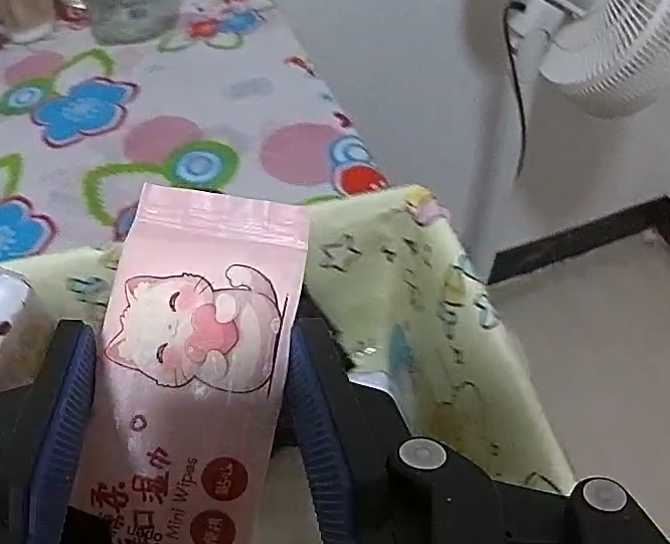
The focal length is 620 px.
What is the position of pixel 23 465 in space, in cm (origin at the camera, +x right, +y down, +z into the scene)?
(-4.1, 2.8, 7.5)

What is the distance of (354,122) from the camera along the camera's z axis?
83.0 centimetres

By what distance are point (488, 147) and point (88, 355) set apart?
2.983ft

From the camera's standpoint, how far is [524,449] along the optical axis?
153 millimetres

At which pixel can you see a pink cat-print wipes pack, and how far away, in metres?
(205, 358), 0.120 metres

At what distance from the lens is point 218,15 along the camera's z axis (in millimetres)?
529

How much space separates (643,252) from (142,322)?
1417mm

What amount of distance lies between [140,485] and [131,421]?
1.3 cm

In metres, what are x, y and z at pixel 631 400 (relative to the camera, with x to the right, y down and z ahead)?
(0.577, 0.258, 1.081)

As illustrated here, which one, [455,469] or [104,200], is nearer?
[455,469]

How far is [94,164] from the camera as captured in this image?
15.15 inches

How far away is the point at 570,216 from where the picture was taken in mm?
1174

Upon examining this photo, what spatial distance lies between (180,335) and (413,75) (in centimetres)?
75.1

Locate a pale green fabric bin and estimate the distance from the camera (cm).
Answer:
(437, 288), 19.6 cm

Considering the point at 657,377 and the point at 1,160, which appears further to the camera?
the point at 657,377

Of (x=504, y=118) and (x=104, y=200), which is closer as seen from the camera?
(x=104, y=200)

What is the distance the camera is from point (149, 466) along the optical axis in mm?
114

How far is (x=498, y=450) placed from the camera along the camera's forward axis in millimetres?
163

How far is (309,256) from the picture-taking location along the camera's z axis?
212mm
